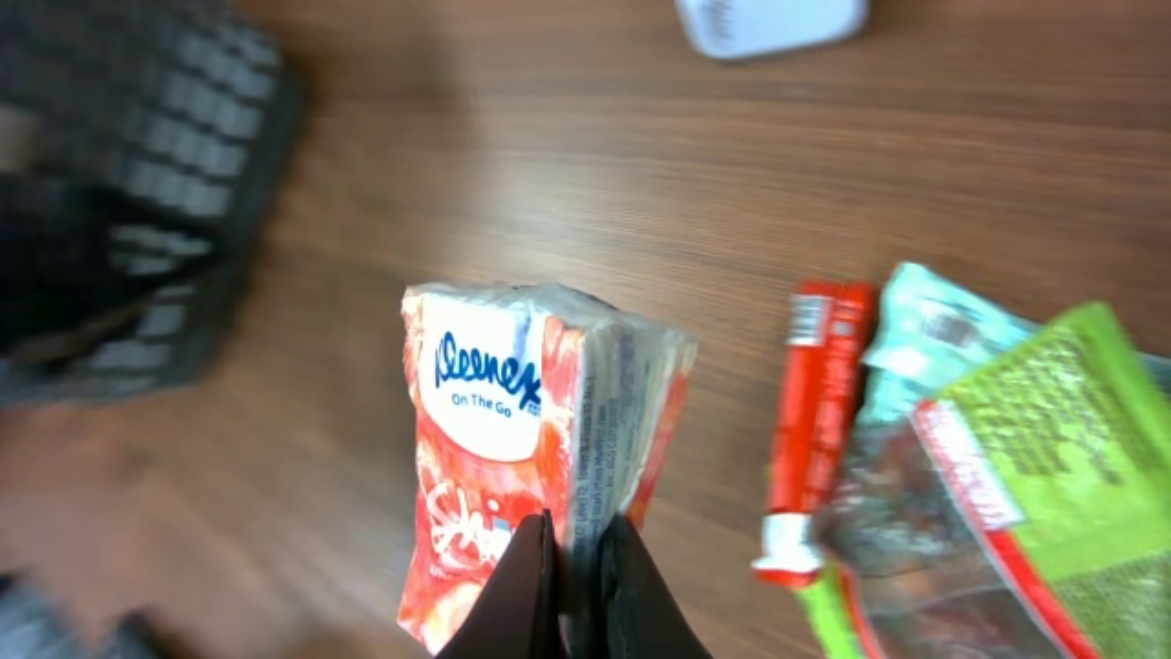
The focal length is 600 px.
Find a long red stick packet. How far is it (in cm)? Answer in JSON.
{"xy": [831, 304], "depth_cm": 28.4}
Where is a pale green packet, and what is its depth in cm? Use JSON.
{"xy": [945, 330], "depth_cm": 25.7}
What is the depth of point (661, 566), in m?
0.32
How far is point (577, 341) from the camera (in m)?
0.09
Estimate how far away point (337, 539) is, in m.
0.43
